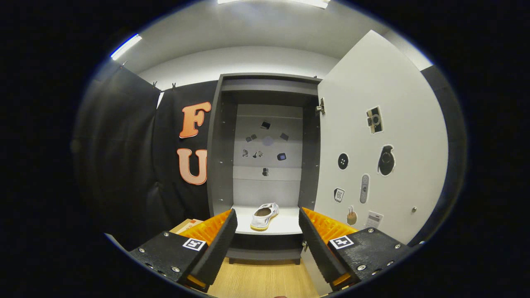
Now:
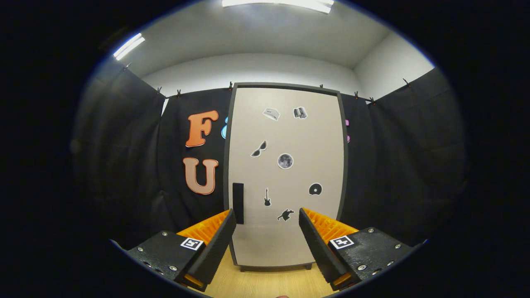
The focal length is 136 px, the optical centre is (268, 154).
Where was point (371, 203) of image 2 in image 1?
hidden
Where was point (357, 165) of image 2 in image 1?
hidden
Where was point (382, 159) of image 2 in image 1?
hidden
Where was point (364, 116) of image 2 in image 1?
hidden
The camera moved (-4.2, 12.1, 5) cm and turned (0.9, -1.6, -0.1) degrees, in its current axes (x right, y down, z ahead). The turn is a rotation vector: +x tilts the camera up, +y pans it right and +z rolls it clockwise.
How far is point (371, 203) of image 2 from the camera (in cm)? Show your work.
Same point in image 1: hidden, so can't triangulate
Depth by eye ≈ 71.0 cm
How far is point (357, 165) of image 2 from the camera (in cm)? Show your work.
Same point in image 1: hidden, so can't triangulate
Depth by eye ≈ 76.1 cm
